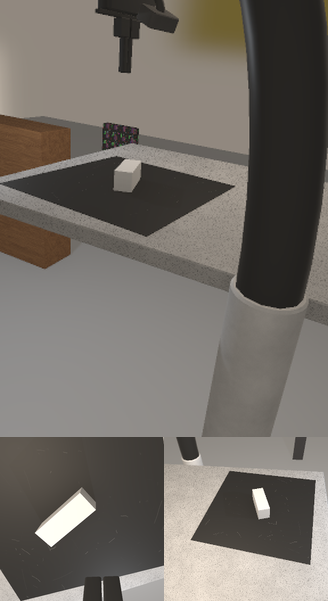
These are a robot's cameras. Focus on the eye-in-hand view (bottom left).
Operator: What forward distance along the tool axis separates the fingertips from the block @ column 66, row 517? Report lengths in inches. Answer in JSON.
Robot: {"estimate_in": 7.2}
